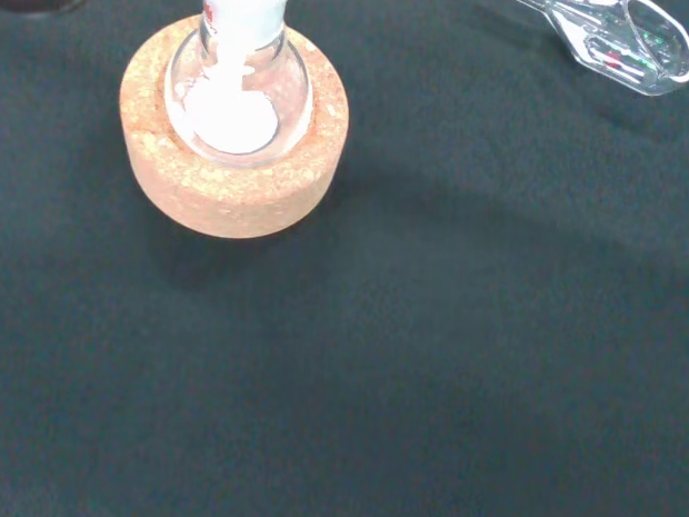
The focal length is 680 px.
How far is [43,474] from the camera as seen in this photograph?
0.209m

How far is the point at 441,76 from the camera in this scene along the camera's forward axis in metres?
0.297

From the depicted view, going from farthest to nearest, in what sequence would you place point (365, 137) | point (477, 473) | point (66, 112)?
point (365, 137), point (66, 112), point (477, 473)

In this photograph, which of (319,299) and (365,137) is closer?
(319,299)

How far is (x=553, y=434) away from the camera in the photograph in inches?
9.66

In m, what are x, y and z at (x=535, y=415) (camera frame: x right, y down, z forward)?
(0.069, 0.057, 0.247)

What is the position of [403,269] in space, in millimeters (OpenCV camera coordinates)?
(23, 4, 258)

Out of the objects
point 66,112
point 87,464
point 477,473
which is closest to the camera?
point 87,464

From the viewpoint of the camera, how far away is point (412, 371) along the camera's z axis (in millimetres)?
244

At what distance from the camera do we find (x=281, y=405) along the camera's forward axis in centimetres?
23.0

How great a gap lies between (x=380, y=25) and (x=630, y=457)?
0.203 m

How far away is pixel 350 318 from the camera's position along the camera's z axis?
247 millimetres

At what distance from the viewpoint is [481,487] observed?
23.3cm

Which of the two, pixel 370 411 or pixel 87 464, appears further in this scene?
pixel 370 411

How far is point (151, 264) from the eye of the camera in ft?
0.786

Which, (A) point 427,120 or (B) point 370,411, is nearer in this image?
(B) point 370,411

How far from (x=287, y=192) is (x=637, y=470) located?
16.0 centimetres

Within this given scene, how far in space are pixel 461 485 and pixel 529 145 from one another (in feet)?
0.475

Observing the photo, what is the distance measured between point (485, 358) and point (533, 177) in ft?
0.276

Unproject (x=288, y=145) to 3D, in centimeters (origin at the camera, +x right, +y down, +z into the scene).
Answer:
(-1.9, -3.9, 23.3)

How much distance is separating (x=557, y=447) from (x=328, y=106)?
147mm

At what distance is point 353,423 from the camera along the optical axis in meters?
0.233

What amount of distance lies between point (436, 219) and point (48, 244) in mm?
143
